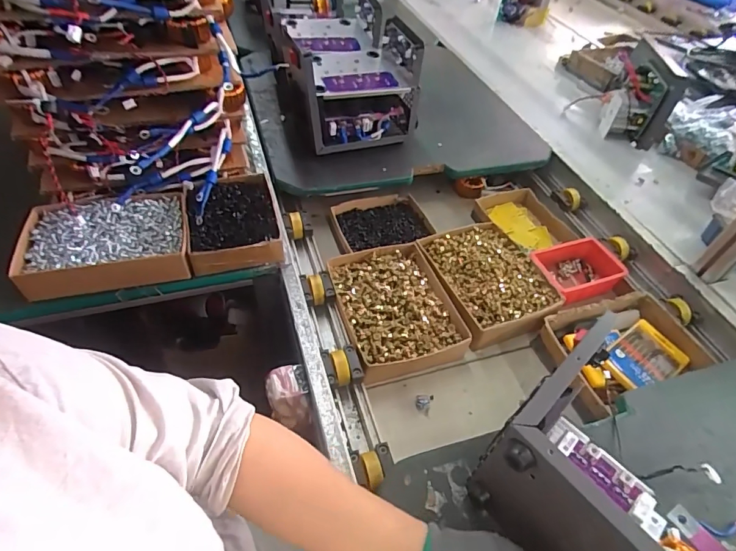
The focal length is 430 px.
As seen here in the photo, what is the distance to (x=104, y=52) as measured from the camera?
547 mm

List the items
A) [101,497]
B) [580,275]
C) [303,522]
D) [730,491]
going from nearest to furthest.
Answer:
[101,497], [303,522], [730,491], [580,275]

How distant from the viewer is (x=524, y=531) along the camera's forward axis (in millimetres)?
407

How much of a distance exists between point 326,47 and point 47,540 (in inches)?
36.09

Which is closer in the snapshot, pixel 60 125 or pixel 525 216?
pixel 60 125

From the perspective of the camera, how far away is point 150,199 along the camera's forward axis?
2.180 ft

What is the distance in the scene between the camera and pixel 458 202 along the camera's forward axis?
3.004 ft

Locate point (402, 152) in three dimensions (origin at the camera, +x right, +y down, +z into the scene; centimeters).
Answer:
(7.0, -25.0, 87.7)

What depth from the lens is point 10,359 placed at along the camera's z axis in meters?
0.246

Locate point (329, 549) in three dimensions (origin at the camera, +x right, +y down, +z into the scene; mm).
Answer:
(-31, 223, 352)

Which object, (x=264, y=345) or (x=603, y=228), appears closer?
(x=603, y=228)

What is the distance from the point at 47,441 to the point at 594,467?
39.1cm

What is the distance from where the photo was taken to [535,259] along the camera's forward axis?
749 mm

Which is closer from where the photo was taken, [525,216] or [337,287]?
[337,287]

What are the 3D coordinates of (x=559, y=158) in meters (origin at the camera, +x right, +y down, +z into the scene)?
(0.415, -0.253, 0.941)

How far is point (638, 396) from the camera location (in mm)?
542

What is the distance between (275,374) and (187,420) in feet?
0.646

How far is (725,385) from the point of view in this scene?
0.545 metres

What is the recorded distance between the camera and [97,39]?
0.546 metres

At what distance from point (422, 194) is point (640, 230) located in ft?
1.349

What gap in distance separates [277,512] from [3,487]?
0.203m

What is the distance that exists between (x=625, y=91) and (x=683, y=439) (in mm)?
787

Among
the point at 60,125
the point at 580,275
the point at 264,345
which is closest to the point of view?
the point at 60,125
